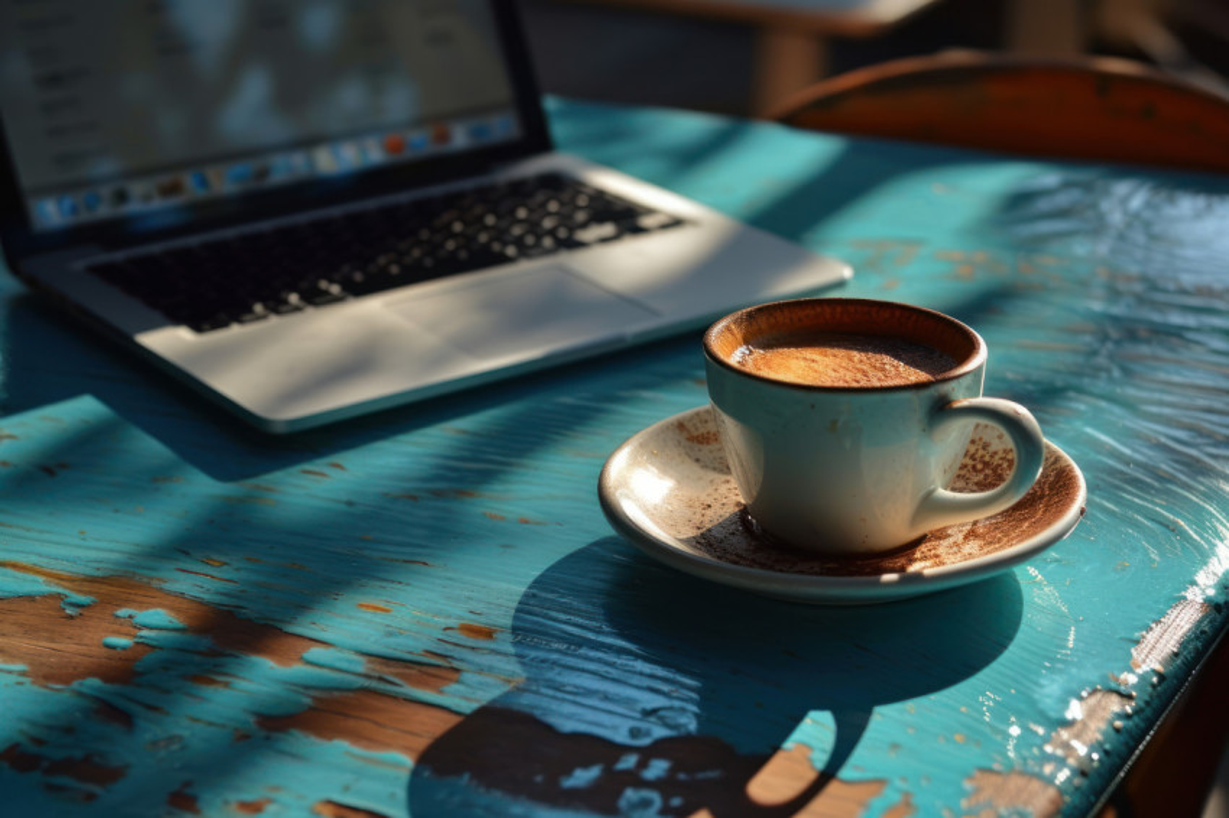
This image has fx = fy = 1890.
- Give an estimate of the distance between the saucer at column 725, row 549 and the coffee crema at column 843, row 360. I need it in inches.
- Somewhere around 2.6 inches.
- Does a 2 inches opening suffice to grasp the coffee cup at column 858, row 422 across its width? (Y/N)
- N
- Find the bigger object: the coffee crema or the saucer at column 725, row 549.
- The saucer is the larger one.
- Which of the two, the coffee crema or the laptop keyboard, is further from the camera?
- The laptop keyboard is more distant.
- Looking at this photo, is the laptop trackpad or the saucer at column 725, row 549 farther from where the picture was taken?
- The laptop trackpad is farther.
